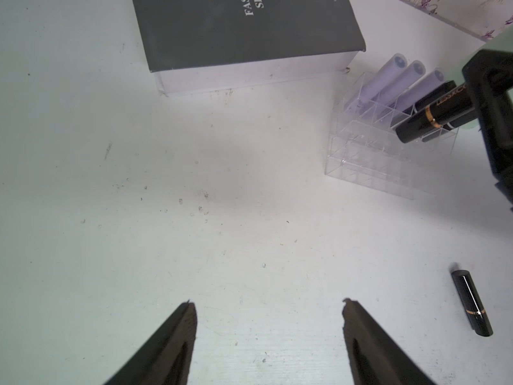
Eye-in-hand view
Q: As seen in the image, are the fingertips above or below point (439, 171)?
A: Below
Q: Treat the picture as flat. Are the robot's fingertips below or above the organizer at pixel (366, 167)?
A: Below
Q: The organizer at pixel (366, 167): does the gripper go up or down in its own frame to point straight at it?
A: Down
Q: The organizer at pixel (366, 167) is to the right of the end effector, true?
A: Yes
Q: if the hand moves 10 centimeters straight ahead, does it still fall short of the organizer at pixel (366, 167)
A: Yes
